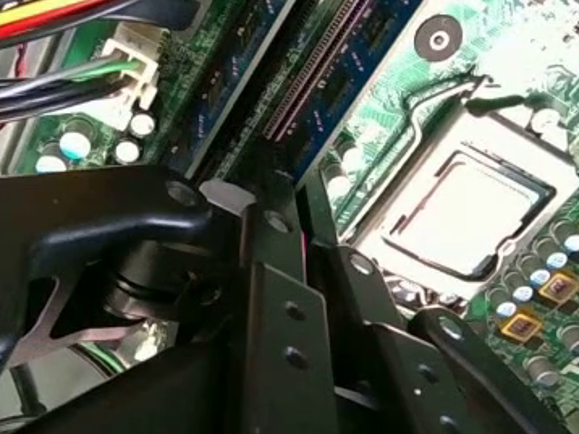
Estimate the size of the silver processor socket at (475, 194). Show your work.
Physical size ≈ 5.5 cm
Edge pixels: (411, 281), (524, 129)
Apparent size = √((524 - 411)² + (281 - 129)²) = 189 px
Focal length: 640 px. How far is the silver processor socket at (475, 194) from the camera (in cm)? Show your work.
Depth = focal length · physical size / apparent size = 640 · 5.5 / 189 = 18.6 cm
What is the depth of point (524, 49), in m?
0.161
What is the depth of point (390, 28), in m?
0.138
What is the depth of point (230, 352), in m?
0.092
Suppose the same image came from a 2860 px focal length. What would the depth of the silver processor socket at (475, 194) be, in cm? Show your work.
Depth = focal length · physical size / apparent size = 2860 · 5.5 / 189 = 83.2 cm
